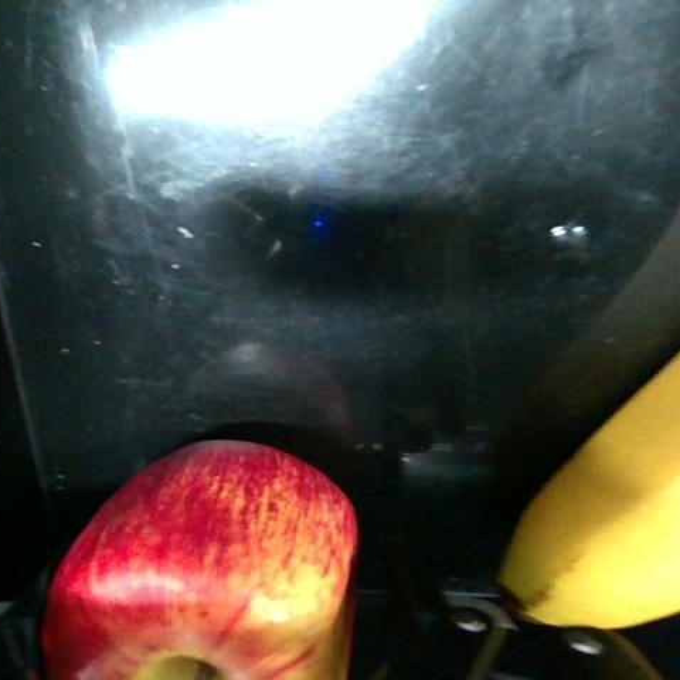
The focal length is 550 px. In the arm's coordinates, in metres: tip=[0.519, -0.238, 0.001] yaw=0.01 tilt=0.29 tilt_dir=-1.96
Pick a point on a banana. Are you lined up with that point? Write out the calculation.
Banana: at (618, 546)
Where the gripper would land: (247, 538)
Error right in the image ~ 0.091 m
Error up in the image ~ 0.028 m
Image right, in the arm's axes = (cos(yaw), sin(yaw)) = (cos(0.01), sin(0.01)) = (1.000, 0.010)
Image up, in the arm's axes = (-sin(yaw), cos(yaw)) = (-0.010, 1.000)
Move = error right * image right + error up * image up = 0.091 * (1.000, 0.010) + 0.028 * (-0.010, 1.000) = (0.091, 0.029) m
Target = tip + move = (0.519, -0.238) + (0.091, 0.029) = (0.610, -0.209) m
Distance to move = sqrt(0.091**2 + 0.029**2) = 0.096 m
Lined up (within 0.02 m)? 0.096 >= 0.02, so no
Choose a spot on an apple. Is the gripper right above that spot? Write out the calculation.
Apple: at (208, 573)
Where the gripper would land: (247, 538)
Error right in the image ~ 0.003 m
Error up in the image ~ 0.038 m, after correcting for the viewing angle (in raw pixels, the point is below the landing spot)
Image right, in the arm's axes = (cos(yaw), sin(yaw)) = (cos(0.01), sin(0.01)) = (1.000, 0.010)
Image up, in the arm's axes = (-sin(yaw), cos(yaw)) = (-0.010, 1.000)
Move = error right * image right + error up * image up = 0.003 * (1.000, 0.010) + 0.038 * (-0.010, 1.000) = (0.003, 0.038) m
Target = tip + move = (0.519, -0.238) + (0.003, 0.038) = (0.522, -0.200) m
Distance to move = sqrt(0.003**2 + 0.038**2) = 0.038 m
Lined up (within 0.02 m)? 0.038 >= 0.02, so no
